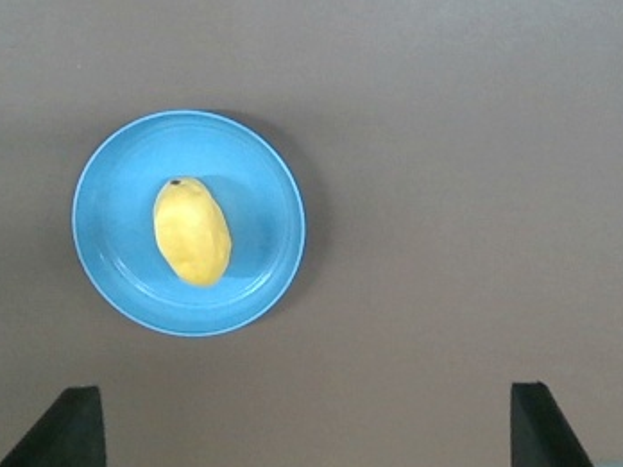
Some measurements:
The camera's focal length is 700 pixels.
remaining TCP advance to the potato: 369 mm
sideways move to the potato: 111 mm to the left
